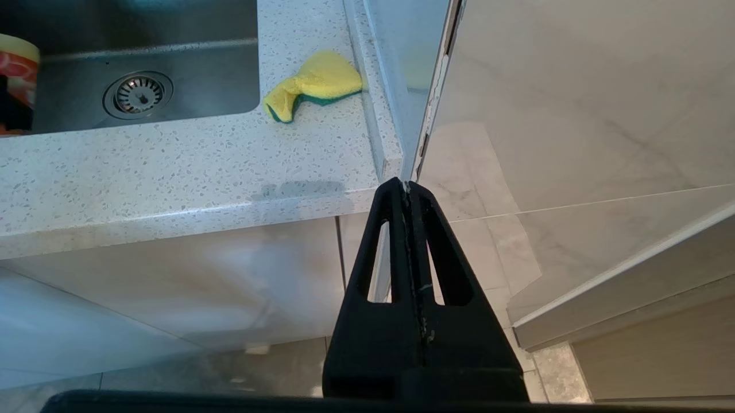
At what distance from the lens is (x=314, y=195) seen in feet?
1.047

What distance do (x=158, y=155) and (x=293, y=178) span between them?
0.408 ft

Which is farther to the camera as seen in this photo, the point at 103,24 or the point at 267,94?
the point at 103,24

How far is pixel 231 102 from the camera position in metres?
0.647

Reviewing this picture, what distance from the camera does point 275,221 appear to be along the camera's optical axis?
328 mm

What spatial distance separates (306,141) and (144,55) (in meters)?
0.562

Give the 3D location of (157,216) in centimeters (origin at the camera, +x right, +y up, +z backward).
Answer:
(-17.7, -0.7, -30.1)

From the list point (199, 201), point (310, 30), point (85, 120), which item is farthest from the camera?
point (85, 120)

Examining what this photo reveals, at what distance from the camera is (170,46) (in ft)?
2.308

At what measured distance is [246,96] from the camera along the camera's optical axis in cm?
65.5

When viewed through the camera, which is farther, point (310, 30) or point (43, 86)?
point (43, 86)

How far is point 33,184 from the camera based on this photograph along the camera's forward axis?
0.308 meters

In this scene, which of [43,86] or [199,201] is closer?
[199,201]

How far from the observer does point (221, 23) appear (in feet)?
2.264

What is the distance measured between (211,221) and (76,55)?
63.2 cm

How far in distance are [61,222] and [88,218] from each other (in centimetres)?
2.1

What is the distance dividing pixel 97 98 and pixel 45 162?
407mm

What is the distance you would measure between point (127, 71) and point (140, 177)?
1.620ft

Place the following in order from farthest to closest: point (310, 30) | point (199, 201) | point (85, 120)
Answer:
1. point (85, 120)
2. point (310, 30)
3. point (199, 201)

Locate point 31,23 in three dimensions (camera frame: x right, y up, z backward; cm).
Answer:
(-59.1, 32.0, -63.0)

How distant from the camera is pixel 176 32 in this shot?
0.686m

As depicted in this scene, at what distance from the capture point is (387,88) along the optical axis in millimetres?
316

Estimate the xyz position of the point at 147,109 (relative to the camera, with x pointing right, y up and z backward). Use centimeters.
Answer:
(-39.1, 17.2, -63.4)
